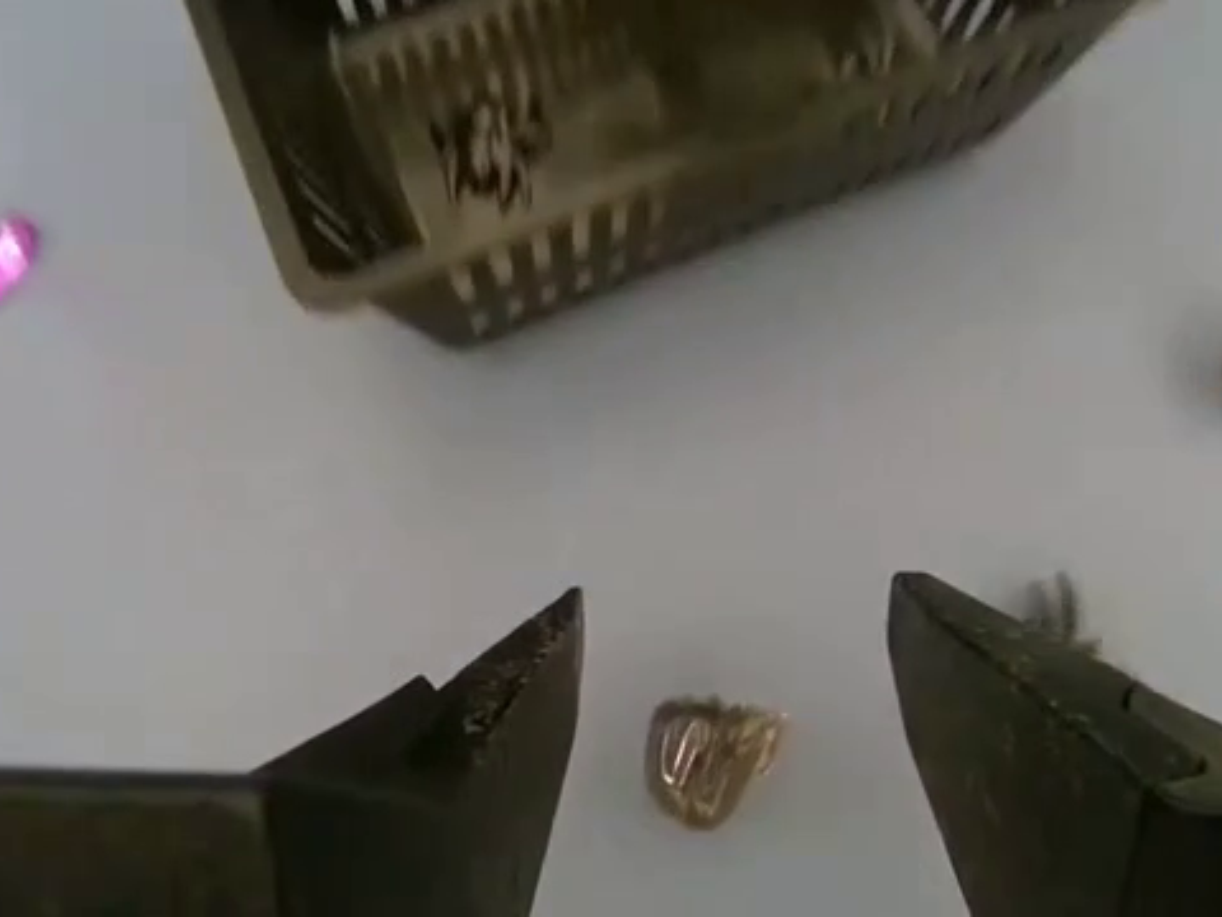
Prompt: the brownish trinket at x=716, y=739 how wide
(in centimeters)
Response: 1.9

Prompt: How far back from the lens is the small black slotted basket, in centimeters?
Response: 18.0

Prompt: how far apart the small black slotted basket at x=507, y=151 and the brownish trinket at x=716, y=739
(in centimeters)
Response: 12.9

